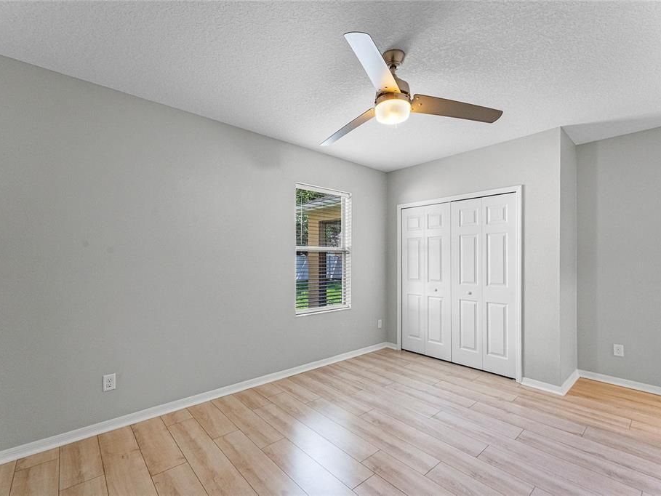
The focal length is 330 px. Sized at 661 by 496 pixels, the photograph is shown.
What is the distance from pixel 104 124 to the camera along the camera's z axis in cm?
246

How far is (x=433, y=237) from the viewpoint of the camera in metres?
4.15

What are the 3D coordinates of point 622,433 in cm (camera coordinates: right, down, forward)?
(213, 135, 235)

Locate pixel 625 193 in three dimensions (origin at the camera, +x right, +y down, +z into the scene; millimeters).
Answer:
(2973, -546, 3257)

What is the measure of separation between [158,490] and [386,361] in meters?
2.76

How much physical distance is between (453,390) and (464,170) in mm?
2434

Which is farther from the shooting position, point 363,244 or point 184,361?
point 363,244

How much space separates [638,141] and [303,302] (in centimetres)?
379

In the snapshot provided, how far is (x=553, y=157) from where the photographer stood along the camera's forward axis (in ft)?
10.4

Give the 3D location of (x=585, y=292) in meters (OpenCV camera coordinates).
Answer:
(2.75, 0.48, 3.48)

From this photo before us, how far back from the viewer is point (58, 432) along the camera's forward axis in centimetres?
222

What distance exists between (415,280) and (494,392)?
1.63m

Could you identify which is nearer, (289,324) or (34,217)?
(34,217)

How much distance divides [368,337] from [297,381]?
1.39m

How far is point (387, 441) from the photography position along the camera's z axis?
2.26 m

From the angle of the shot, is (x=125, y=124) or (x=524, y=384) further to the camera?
(x=524, y=384)

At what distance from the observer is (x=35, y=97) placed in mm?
2195

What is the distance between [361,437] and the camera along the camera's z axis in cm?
231

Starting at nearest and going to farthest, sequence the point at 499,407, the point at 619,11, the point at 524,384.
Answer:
1. the point at 619,11
2. the point at 499,407
3. the point at 524,384

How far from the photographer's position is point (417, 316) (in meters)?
4.32

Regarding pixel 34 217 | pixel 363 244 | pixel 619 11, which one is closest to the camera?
pixel 619 11

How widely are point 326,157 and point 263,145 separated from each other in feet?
2.88

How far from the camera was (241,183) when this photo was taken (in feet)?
10.6
